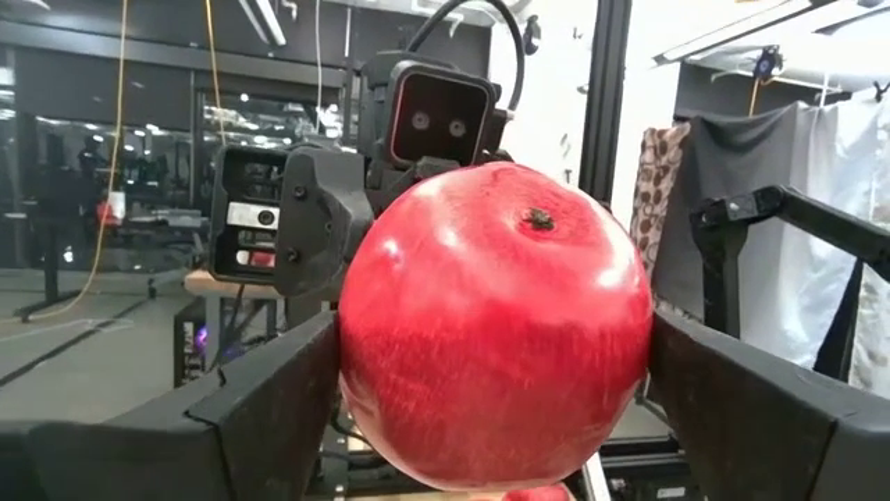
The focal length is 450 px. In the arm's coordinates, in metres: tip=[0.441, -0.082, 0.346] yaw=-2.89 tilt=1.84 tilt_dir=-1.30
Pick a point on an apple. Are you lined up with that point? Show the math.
Apple: at (495, 327)
Where the gripper would land, going straight down: (491, 333)
Gap right in the picture ~ -0.002 m
Gap up in the picture ~ -0.022 m
Picture right, in the arm's axes = (cos(yaw), sin(yaw)) = (cos(-2.89), sin(-2.89)) = (-0.969, -0.249)
Picture up, in the arm's axes = (-sin(yaw), cos(yaw)) = (0.249, -0.969)
Move = gap right * picture right + gap up * picture up = -0.002 * (-0.969, -0.249) + (-0.022) * (0.249, -0.969) = (-0.004, 0.022) m
New position = tip + move = (0.441, -0.082) + (-0.004, 0.022) = (0.437, -0.060) m
Distance to move = sqrt((-0.004)**2 + 0.022**2) = 0.022 m
Lined up (within 0.02 m)? 0.022 >= 0.02, so no
